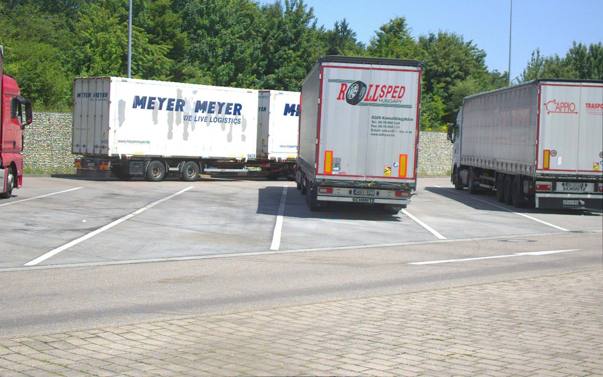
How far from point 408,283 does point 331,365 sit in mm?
6006

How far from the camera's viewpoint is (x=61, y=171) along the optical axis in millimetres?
45018

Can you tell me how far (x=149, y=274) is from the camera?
48.0 ft

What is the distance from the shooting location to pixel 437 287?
13.1 meters

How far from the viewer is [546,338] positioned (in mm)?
8872

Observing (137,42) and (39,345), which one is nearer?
(39,345)

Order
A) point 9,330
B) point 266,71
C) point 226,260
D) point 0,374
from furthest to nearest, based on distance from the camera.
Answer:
point 266,71, point 226,260, point 9,330, point 0,374

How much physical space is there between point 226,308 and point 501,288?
3225mm

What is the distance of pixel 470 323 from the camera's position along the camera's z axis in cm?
957

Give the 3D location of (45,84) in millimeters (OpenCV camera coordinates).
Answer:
(-11411, -4451, 48347)

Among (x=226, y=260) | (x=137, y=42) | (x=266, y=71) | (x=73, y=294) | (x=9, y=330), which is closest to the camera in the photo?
(x=9, y=330)

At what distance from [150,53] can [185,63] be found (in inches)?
99.3

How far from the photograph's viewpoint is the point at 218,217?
25521 mm

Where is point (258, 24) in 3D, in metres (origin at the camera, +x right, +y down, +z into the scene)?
(-2.25, -8.87, 59.81)

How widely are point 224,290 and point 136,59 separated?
4149cm

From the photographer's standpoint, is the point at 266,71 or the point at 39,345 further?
the point at 266,71

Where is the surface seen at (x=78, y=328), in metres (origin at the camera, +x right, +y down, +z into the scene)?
(-1.94, 1.26, 9.48)

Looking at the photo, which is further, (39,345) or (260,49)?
(260,49)

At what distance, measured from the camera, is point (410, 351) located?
8143 millimetres

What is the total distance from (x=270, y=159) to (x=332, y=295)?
3665cm

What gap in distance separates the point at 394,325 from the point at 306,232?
1305 centimetres

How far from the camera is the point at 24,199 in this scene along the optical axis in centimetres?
2858

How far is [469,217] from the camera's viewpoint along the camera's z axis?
29.1m
